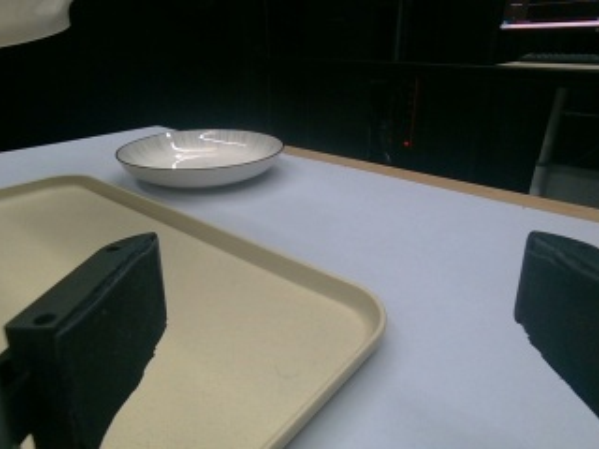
Pixel (504, 51) is further than pixel (405, 216) by how much? In cm, please. 101.1 centimetres
Which object has the greater depth, pixel (588, 264) or the plate @ (197, 156)? the plate @ (197, 156)
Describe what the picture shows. A robot gripper's two dark fingers frame a pale tabletop holding a beige tray and a shallow white dish with a dark rim, with a dark background behind.
Is it pixel (2, 195) or pixel (279, 277) that's farther from the camera? pixel (2, 195)
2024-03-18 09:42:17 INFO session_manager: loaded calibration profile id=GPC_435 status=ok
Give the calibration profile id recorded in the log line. The calibration profile id is GPC_435.
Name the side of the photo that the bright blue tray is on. The tray is beige, not blue; it's on the left.
Estimate the real-world distance between the plate @ (197, 156) and pixel (405, 216). In cm, please. 27.7 centimetres
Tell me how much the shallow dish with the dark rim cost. Can't tell from the photo.
